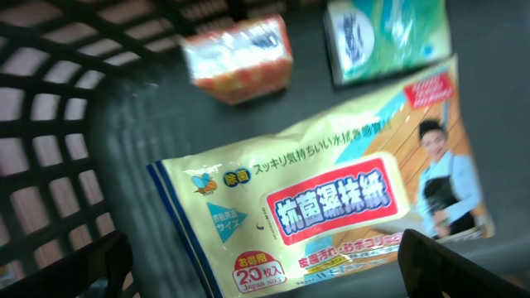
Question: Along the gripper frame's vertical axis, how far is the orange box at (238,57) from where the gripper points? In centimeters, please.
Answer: 5.4 cm up

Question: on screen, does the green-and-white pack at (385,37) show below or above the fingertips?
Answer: above

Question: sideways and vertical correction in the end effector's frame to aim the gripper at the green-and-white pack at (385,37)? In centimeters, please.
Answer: 8.3 cm right, 6.1 cm up

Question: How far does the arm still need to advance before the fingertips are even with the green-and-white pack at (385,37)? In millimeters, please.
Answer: ~129 mm

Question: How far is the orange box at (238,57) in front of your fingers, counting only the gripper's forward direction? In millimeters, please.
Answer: ~76 mm

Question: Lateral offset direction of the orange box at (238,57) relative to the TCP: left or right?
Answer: left

